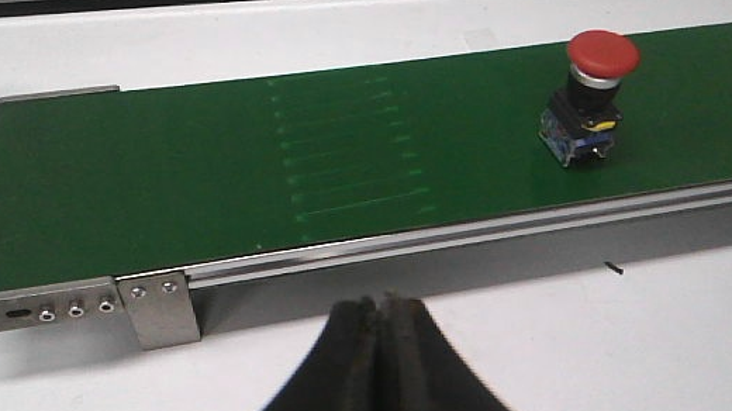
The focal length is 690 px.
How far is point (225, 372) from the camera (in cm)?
39.3
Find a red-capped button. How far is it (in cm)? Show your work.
Location: (606, 55)
Edges: (569, 54), (638, 54)
Apparent size = 638 − 569 = 69 px
Real size ≈ 3.7 cm
Depth = focal length × real size ÷ apparent size = 690 × 3.7 ÷ 69 = 37.0 cm
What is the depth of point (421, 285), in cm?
43.9
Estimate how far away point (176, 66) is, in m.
0.57
